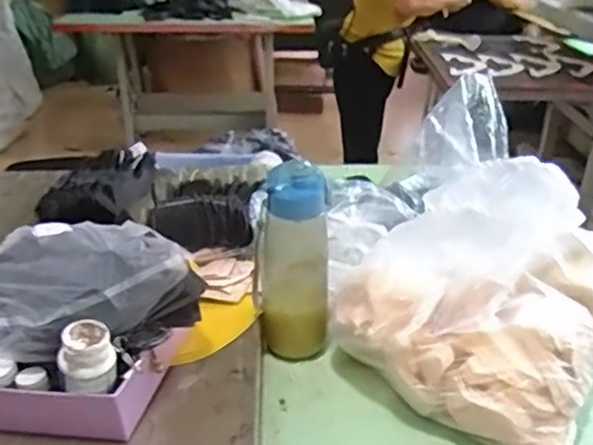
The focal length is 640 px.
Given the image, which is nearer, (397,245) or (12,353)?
(12,353)

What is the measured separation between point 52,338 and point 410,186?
689 millimetres

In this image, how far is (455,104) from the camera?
40.66 inches

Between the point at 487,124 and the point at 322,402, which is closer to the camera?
the point at 322,402

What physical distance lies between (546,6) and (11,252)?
202.4 centimetres

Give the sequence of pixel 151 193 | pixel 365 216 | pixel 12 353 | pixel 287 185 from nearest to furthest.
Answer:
pixel 12 353 → pixel 287 185 → pixel 365 216 → pixel 151 193

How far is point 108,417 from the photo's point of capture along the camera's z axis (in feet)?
1.960

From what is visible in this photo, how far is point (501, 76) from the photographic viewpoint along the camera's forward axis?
1.824m

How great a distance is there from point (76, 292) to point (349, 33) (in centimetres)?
167.1

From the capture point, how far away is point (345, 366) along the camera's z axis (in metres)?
0.783

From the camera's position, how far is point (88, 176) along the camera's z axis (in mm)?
1140

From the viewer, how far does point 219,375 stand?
689mm

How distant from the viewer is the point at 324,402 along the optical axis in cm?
72.8

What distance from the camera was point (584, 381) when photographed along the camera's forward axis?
2.128ft

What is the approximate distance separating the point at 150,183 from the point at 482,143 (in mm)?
558

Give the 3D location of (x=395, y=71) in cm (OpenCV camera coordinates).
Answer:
(32.9, -48.9, 216.9)

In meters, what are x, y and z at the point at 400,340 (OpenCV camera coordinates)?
(0.109, 0.124, 0.659)

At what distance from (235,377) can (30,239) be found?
252 millimetres

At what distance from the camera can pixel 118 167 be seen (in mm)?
1172

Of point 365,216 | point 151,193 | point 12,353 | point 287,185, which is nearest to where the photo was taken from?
point 12,353

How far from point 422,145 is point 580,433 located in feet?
1.837

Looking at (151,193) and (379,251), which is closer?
(379,251)

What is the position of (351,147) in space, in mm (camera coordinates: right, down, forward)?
(205, -269, 2401)
